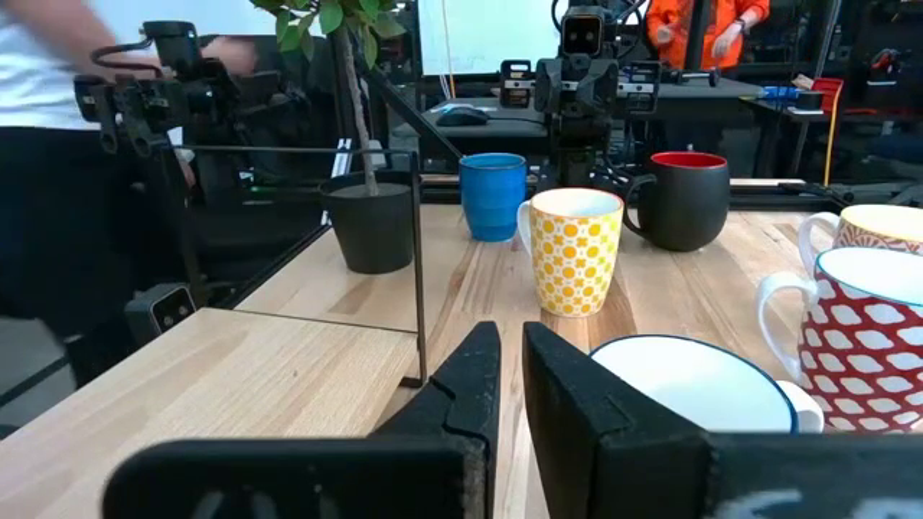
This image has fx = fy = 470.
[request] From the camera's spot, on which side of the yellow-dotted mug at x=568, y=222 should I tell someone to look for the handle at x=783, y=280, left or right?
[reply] right
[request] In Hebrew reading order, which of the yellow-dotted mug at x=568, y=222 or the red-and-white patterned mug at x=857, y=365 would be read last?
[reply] the yellow-dotted mug
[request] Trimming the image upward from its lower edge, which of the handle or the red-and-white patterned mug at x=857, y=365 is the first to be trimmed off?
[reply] the red-and-white patterned mug
